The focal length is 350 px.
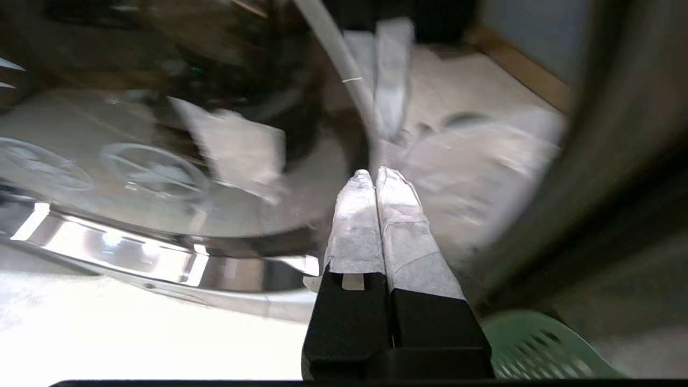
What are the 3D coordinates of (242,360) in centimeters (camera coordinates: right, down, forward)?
(-19.6, 31.9, 65.7)

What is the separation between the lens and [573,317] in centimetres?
33.6

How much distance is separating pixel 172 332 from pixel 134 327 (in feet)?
0.28

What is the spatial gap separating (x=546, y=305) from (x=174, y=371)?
65.4 cm

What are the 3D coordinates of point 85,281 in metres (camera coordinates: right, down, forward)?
(-0.583, 0.200, 0.771)

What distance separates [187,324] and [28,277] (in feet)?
1.42

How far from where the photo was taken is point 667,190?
17.7 centimetres

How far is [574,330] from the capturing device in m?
0.35

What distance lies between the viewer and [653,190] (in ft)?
0.60

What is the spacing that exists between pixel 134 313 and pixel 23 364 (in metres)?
0.23

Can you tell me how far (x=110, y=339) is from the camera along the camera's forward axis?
27.62 inches

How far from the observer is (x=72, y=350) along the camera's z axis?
27.49 inches

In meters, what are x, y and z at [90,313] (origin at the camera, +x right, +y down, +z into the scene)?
(-0.545, 0.258, 0.733)

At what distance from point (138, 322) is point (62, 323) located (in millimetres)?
174

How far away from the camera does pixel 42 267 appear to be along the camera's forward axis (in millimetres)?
803

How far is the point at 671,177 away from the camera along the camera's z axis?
0.17m

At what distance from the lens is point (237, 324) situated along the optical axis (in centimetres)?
69.0

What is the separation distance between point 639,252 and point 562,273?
7.5 cm
